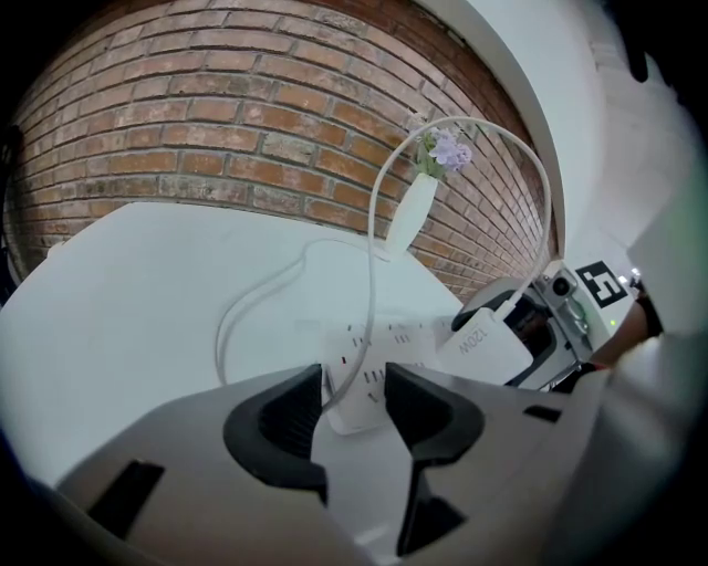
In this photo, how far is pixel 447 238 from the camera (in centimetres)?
60.4

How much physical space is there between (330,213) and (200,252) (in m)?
0.31

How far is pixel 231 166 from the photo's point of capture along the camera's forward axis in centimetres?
27.4

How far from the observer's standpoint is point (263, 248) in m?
0.26

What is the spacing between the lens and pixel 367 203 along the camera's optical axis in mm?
432

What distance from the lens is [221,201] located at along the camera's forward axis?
31.0 centimetres

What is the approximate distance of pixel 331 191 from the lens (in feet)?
1.26

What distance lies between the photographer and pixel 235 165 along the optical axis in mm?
275

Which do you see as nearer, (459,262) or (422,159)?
(422,159)

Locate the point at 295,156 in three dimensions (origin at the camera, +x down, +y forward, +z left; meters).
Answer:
(-0.282, 0.309, 0.129)

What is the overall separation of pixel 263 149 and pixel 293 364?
41.2 centimetres

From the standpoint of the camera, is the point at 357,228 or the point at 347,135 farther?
the point at 357,228

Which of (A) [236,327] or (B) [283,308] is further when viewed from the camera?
(B) [283,308]

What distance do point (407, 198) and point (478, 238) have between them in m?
0.54

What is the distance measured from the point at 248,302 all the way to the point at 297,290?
6.3 cm

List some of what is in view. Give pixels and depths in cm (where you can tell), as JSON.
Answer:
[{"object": "white vase", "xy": [417, 205], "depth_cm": 36.5}, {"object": "brick wall", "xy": [221, 122]}]

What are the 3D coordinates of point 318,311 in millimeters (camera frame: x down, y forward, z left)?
(34, 197, 43)

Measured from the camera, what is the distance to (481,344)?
11.0 cm
